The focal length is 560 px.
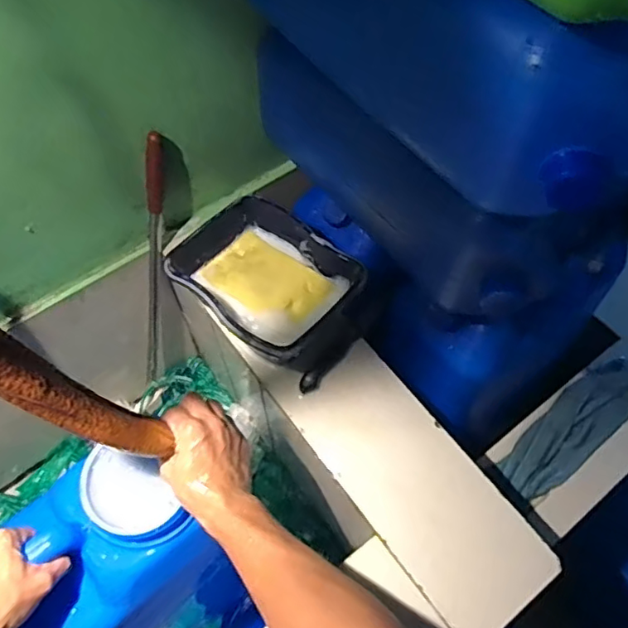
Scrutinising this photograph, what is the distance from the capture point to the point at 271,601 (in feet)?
1.389

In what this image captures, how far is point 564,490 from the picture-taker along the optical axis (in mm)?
756

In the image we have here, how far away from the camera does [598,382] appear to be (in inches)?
32.88

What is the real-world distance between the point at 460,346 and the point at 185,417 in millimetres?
334

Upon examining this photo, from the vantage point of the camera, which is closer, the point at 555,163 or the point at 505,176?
the point at 555,163

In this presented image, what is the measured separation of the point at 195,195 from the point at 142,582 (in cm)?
48.5

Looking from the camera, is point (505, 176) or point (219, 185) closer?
point (505, 176)

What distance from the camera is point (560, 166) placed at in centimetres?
37.8

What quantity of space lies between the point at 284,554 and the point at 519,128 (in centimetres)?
36.1

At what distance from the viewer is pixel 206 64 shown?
63.7 cm

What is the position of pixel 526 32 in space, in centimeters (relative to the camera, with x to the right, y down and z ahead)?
(13.2, -17.5, 35.1)

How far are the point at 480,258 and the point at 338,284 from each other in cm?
20.5

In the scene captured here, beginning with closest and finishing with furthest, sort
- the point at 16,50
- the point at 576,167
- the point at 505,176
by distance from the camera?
the point at 576,167 → the point at 505,176 → the point at 16,50

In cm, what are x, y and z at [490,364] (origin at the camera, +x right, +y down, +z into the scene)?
(21.8, 6.2, 69.5)

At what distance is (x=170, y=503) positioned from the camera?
0.546 meters

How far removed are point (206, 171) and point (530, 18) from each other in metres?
0.506

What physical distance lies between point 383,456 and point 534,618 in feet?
2.843

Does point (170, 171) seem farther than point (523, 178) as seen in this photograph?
Yes

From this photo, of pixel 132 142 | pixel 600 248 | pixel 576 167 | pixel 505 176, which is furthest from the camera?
pixel 132 142

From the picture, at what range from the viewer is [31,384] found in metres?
0.394

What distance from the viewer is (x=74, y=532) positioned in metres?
0.555

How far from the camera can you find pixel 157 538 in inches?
21.82

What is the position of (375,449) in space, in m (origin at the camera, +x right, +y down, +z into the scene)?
(0.069, 0.152, 0.632)
